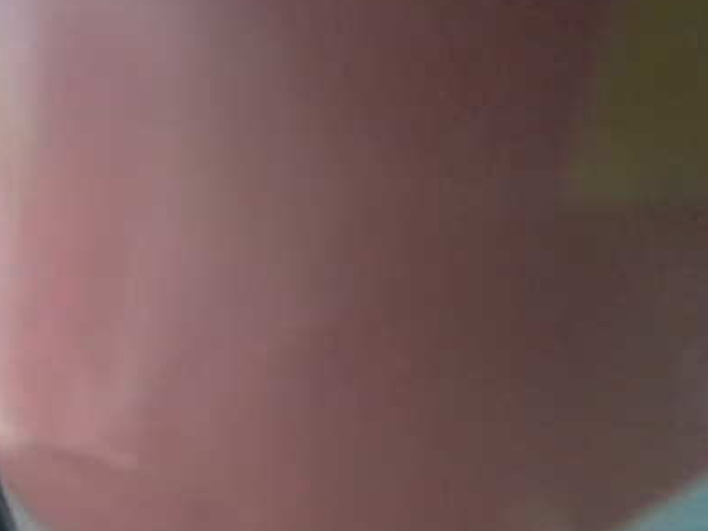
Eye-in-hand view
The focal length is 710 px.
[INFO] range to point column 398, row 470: 6.2 centimeters
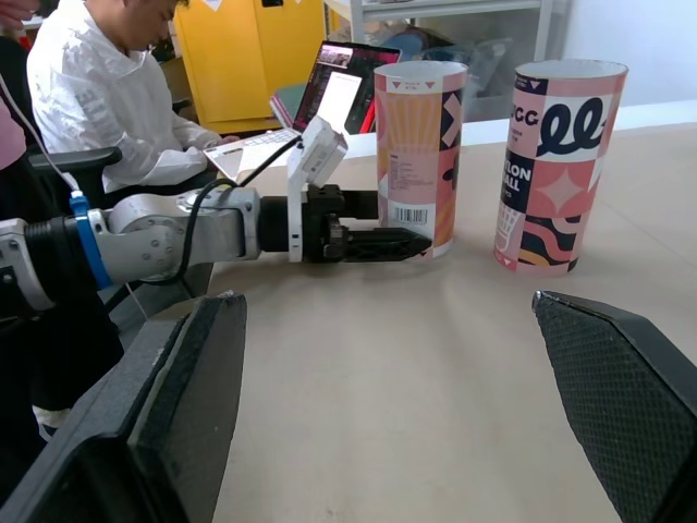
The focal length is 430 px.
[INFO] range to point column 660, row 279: 33.0 centimeters
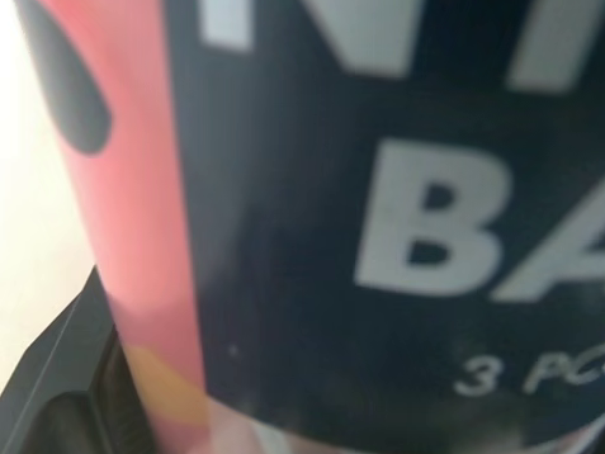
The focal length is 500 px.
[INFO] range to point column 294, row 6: 4.2 centimeters
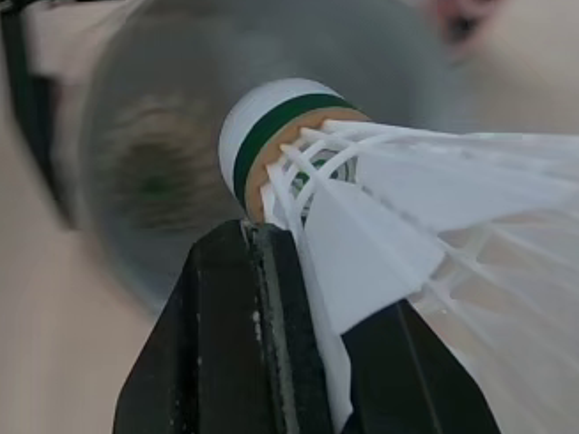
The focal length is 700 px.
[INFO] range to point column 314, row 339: 6.7 centimeters
